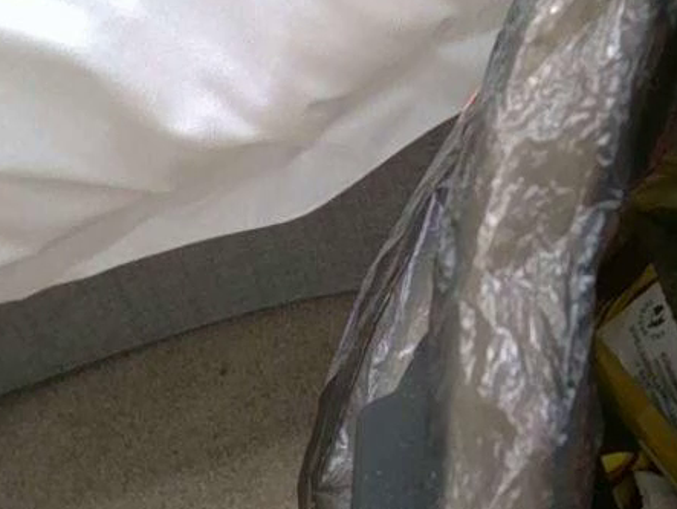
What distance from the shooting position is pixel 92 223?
471mm

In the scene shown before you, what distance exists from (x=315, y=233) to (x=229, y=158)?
0.852 ft

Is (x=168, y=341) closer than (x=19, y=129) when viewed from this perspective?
No

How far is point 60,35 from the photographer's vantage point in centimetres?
38.0

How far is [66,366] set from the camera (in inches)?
29.35

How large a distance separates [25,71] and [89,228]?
0.335 feet

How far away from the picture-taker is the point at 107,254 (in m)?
0.497

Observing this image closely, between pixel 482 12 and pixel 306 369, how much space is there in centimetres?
33.6

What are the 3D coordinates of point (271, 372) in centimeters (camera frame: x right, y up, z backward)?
(-6.0, -8.1, -68.2)

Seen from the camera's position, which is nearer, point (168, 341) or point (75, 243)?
point (75, 243)

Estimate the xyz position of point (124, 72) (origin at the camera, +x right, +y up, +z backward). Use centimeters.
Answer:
(-10.7, 6.8, -39.2)

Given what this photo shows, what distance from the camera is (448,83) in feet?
1.428

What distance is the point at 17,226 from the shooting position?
45.4 cm

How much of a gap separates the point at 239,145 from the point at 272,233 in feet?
0.869

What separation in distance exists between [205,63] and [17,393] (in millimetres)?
474

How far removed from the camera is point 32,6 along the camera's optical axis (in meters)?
0.373

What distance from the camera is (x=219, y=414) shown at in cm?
67.1

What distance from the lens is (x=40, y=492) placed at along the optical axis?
67.9 cm

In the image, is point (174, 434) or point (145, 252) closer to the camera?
point (145, 252)

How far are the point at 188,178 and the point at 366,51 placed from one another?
0.120 m

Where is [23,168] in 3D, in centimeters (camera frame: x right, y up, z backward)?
(-17.0, 3.4, -42.3)
